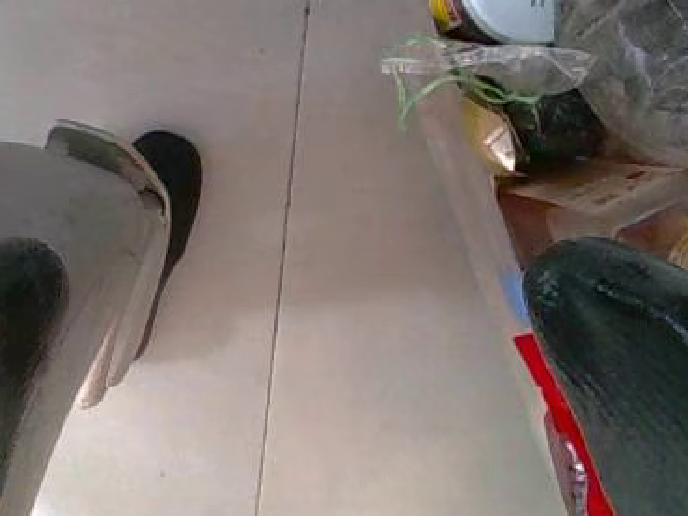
Which is further into the scene, the surface at (241, 295) or the surface at (623, 371)?
Answer:
the surface at (241, 295)
Does the camera see the surface at (459, 440) at a greater distance than the surface at (155, 148)? (yes/no)
Answer:
yes
the depth at the surface at (260, 477)? Roughly is fine.
Answer:
68 centimeters
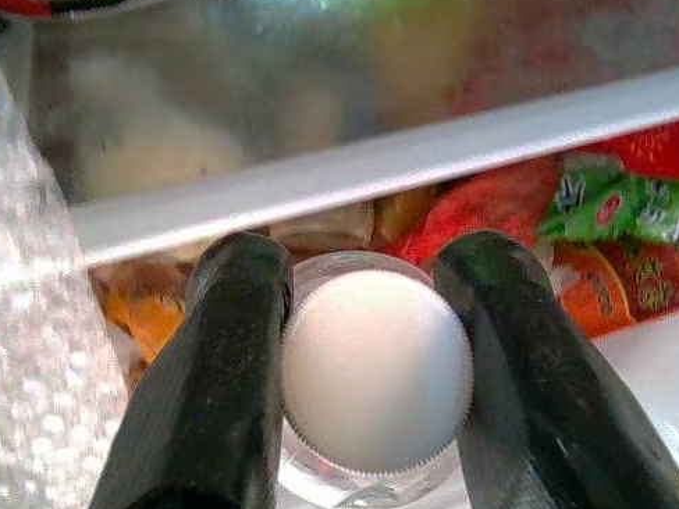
Which is further into the scene, the surface at (411, 447) or the surface at (31, 455)?
Answer:
the surface at (31, 455)
Does the camera see the surface at (530, 273) at a greater distance than the surface at (340, 185)? (yes/no)
Answer:
no
the depth at the surface at (281, 281)? Roughly is fine.
Answer:
8 centimeters
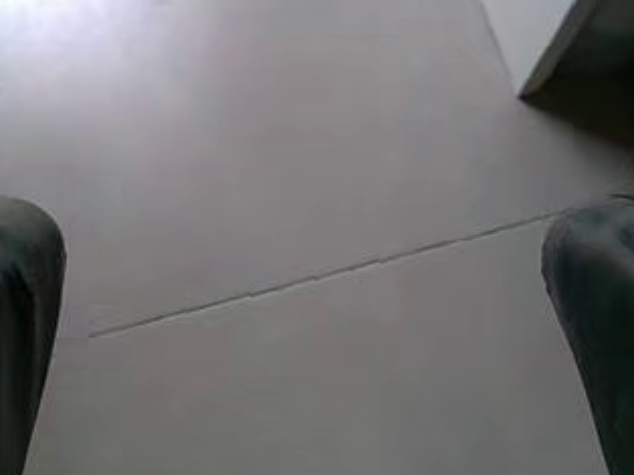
Which is further into the scene, the surface at (27, 261) or the surface at (289, 360)?
Answer:
the surface at (289, 360)
Does the camera see the surface at (3, 225) at a greater distance than the surface at (120, 180)? (yes/no)
Answer:
no
the depth at the surface at (198, 281)? Roughly is fine.
Answer:
69 centimeters
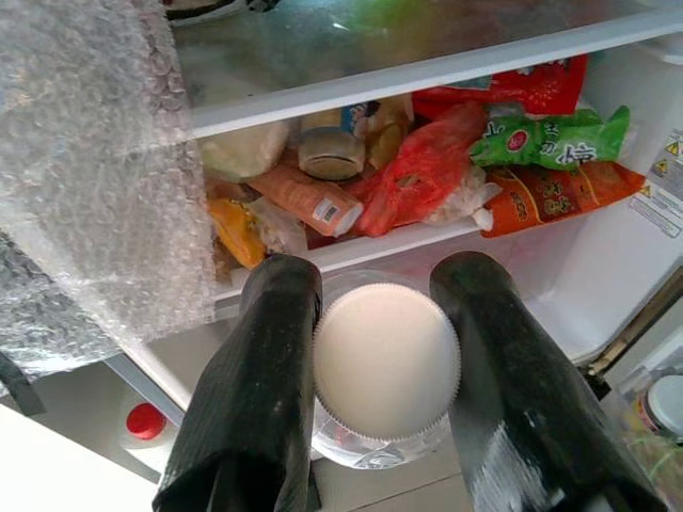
Which is further into the scene, the surface at (138, 470) or the surface at (234, 209)?
Answer:
the surface at (138, 470)
Does the camera see the surface at (581, 34) at a greater distance than the surface at (264, 133)? (yes/no)
Answer:
no
the depth at the surface at (456, 137)? Roughly is fine.
Answer:
47 centimeters
